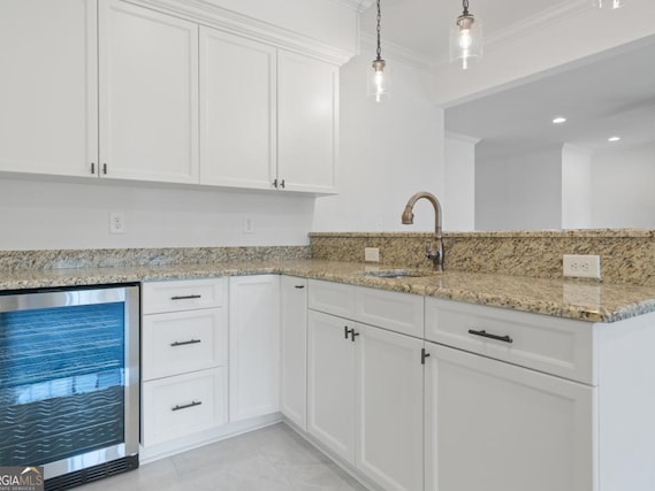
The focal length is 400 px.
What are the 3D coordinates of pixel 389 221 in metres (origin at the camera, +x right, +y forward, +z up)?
(0.54, 3.49, 0.21)

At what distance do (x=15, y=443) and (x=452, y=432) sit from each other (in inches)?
65.9

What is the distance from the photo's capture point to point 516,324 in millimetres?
1078

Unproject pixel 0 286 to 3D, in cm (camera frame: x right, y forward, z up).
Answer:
(-123, 155, -16)

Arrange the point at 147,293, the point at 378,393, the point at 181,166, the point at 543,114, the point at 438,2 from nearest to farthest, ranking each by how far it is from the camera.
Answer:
the point at 378,393
the point at 147,293
the point at 181,166
the point at 438,2
the point at 543,114

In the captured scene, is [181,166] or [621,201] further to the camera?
[621,201]

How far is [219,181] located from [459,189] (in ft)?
13.6

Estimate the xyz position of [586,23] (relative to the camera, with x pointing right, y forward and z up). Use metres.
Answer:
(1.69, 2.58, 1.45)

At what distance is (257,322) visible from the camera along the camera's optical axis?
2181 mm

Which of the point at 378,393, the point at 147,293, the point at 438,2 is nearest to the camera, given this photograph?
the point at 378,393

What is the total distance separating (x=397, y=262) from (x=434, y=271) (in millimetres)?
389

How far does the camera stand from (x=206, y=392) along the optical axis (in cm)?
204

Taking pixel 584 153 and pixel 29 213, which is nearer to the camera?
pixel 29 213

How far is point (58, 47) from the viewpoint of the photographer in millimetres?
1872

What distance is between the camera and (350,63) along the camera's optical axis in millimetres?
3178

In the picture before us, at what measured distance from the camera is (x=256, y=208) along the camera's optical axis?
282cm

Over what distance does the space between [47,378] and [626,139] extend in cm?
781

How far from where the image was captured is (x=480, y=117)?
483 cm

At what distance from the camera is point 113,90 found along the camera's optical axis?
2002 millimetres

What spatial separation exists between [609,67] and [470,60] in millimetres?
2636

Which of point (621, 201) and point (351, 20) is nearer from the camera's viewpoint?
point (351, 20)

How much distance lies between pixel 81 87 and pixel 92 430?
156 cm

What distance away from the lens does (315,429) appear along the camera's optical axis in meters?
1.94
